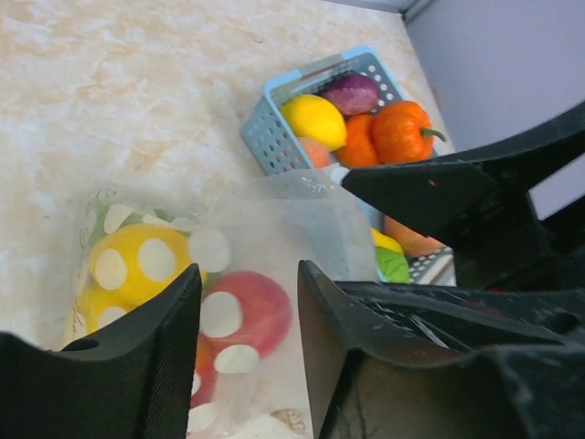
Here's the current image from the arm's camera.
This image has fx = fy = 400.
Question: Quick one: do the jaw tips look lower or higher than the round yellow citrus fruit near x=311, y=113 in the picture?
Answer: Lower.

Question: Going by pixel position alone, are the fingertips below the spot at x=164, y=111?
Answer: Yes.

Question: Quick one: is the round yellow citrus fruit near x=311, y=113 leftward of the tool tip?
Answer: No.

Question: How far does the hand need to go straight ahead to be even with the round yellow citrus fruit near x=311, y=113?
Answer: 31.8 cm.

